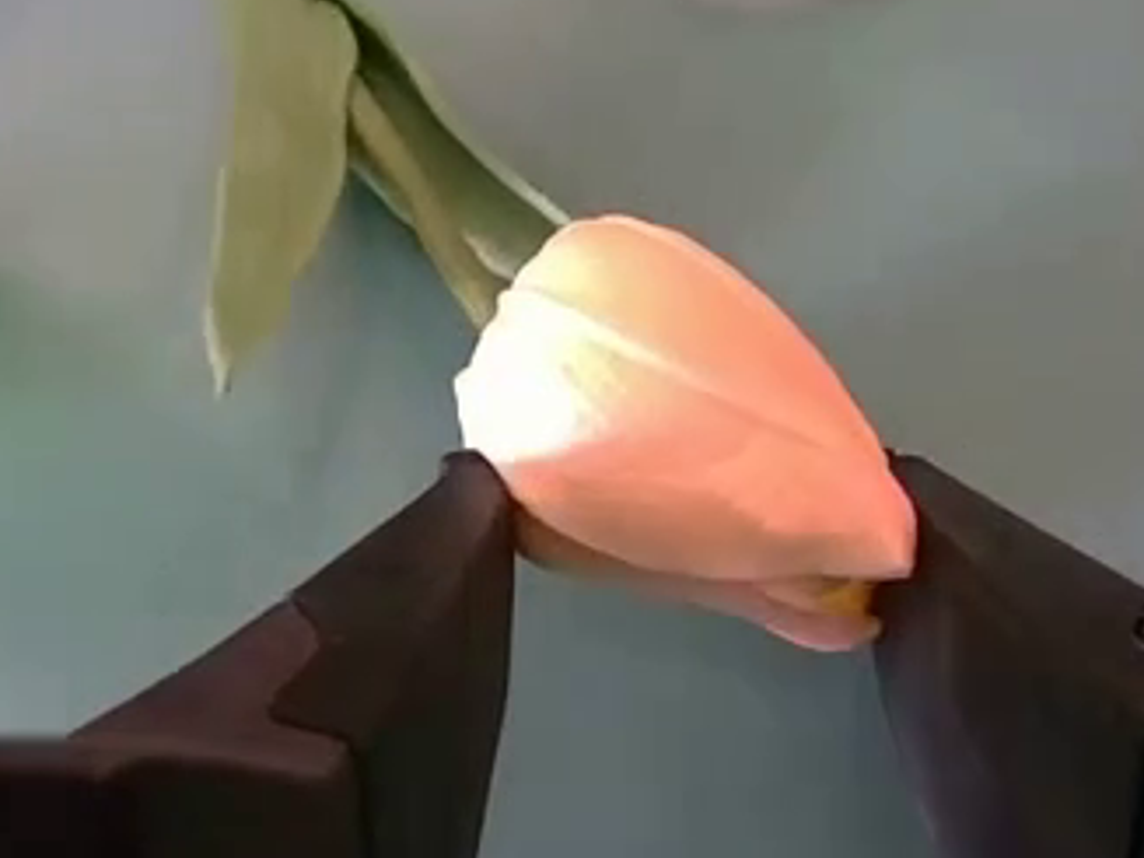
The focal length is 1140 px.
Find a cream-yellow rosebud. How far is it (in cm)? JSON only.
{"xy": [666, 429], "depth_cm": 9.3}
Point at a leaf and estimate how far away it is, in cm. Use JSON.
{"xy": [295, 47], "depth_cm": 15.6}
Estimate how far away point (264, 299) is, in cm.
13.8
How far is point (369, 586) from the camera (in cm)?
7.6
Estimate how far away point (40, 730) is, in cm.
13.0
